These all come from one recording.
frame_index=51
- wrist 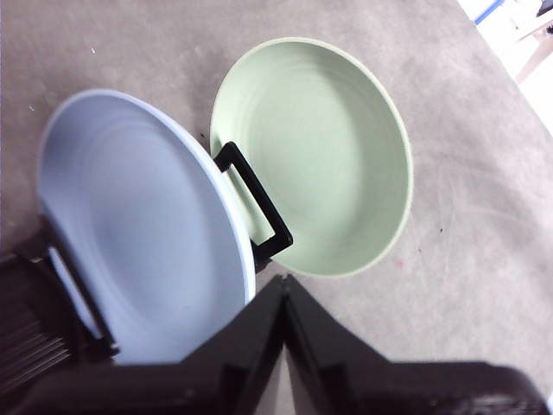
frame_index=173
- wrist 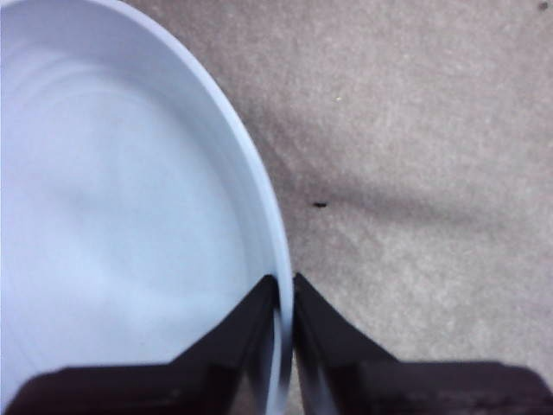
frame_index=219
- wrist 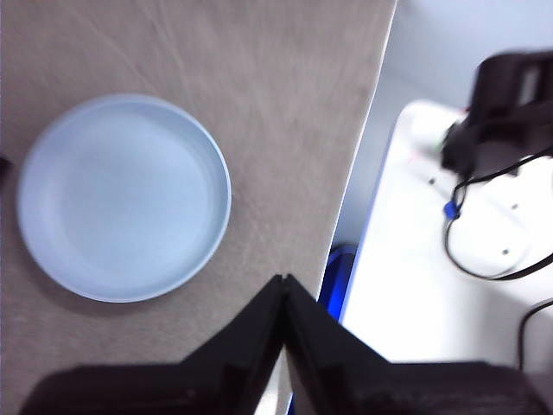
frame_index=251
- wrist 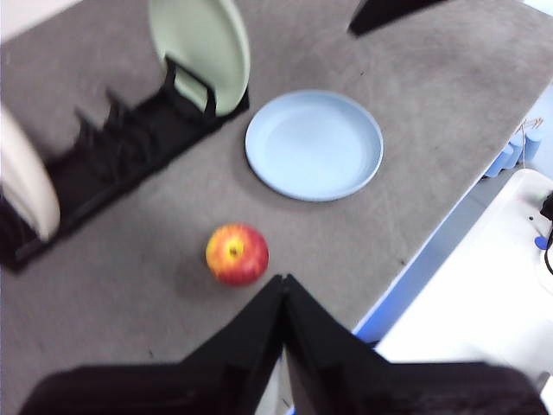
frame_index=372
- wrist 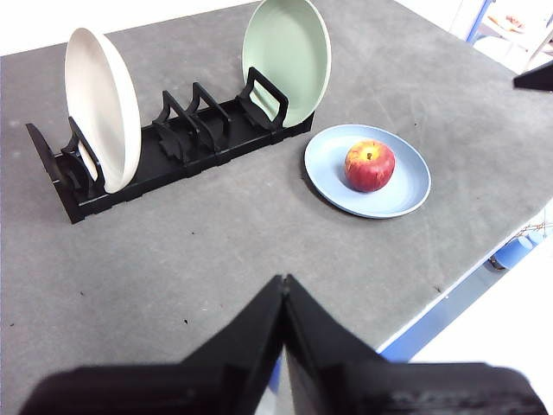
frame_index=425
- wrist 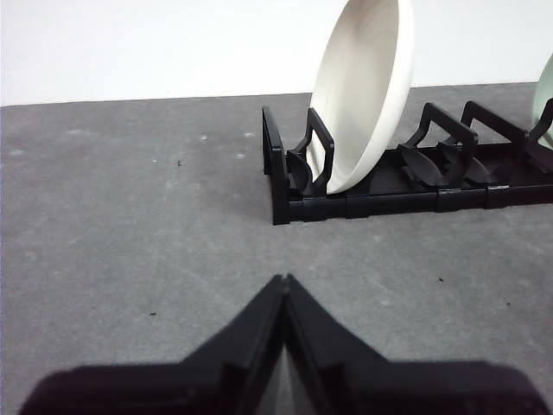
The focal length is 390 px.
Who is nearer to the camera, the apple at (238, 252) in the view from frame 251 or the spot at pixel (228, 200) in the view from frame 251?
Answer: the apple at (238, 252) in the view from frame 251
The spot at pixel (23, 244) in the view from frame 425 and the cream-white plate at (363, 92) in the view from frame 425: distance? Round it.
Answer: approximately 14 inches
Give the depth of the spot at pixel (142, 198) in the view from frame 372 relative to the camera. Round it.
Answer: approximately 22 inches
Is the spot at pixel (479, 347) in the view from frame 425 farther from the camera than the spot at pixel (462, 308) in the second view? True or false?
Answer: true
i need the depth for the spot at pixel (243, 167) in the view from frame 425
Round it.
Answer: approximately 19 inches
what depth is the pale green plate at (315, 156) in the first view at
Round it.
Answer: approximately 13 inches
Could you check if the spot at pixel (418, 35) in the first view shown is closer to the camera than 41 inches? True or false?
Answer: true
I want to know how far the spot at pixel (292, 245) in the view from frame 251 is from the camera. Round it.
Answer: approximately 20 inches
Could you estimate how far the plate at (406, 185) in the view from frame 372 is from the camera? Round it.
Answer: approximately 24 inches
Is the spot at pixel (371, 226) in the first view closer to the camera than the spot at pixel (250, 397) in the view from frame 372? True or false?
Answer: false
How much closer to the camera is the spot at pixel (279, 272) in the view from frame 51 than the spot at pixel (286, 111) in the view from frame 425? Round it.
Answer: 9 inches
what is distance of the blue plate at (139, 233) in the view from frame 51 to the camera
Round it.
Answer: approximately 11 inches
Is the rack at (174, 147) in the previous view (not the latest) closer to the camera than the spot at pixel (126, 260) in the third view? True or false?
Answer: false
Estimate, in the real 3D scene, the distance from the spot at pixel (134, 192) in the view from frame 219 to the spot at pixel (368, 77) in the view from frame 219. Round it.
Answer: approximately 11 inches
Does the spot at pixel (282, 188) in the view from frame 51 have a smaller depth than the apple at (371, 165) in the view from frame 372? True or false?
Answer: true
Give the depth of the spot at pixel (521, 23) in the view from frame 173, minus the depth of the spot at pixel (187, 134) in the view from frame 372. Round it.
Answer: -19 inches
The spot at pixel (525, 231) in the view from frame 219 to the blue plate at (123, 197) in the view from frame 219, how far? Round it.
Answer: approximately 17 inches
